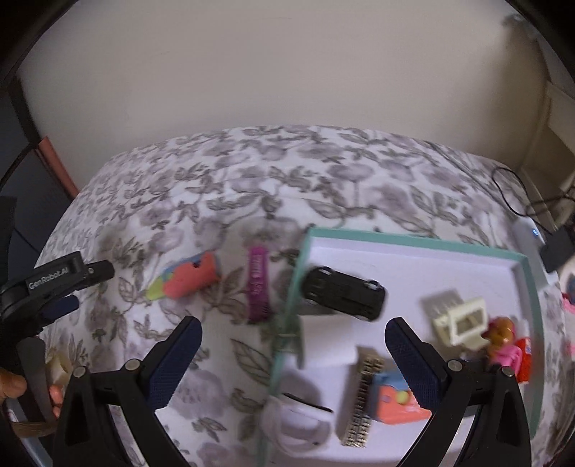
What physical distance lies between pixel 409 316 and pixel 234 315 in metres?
0.17

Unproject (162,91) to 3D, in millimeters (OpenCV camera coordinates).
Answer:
(-358, -448, 412)

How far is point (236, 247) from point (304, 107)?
35.5 centimetres

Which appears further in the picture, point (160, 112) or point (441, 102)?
point (160, 112)

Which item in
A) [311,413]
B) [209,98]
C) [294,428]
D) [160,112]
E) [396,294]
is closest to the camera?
[311,413]

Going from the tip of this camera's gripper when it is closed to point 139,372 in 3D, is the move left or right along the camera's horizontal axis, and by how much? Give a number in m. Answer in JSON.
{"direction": "left", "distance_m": 0.056}

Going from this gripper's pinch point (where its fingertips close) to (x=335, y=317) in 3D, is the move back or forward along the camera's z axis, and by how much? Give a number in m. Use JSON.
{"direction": "forward", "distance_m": 0.037}

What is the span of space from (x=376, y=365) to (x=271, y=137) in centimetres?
42.2

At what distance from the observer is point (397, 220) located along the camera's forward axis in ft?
0.81

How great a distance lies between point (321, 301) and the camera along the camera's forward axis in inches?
7.19

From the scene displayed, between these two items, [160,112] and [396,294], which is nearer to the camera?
[396,294]

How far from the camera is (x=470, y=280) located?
190 mm

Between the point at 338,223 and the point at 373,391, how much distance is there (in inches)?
7.24

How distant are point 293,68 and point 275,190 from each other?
296mm

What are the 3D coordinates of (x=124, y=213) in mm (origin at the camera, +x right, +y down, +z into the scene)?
(-334, -79, 344)

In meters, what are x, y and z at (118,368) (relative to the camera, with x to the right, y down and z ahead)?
(-0.213, 0.142, 0.182)

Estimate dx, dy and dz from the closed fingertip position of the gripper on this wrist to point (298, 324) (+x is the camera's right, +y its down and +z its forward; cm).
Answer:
(0.4, 1.8, 3.4)

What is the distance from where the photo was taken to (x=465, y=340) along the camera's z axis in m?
0.14

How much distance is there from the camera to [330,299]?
18.2 cm

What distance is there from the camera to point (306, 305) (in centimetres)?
20.3

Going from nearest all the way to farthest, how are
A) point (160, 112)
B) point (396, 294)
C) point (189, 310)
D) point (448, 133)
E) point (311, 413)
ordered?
1. point (311, 413)
2. point (396, 294)
3. point (189, 310)
4. point (448, 133)
5. point (160, 112)

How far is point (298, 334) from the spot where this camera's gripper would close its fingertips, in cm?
3.8

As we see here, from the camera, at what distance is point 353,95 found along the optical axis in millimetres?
357

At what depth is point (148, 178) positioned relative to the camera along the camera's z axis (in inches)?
15.82

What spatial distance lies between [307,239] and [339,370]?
125 millimetres

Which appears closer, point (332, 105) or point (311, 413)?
point (311, 413)

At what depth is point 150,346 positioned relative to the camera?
19.8 centimetres
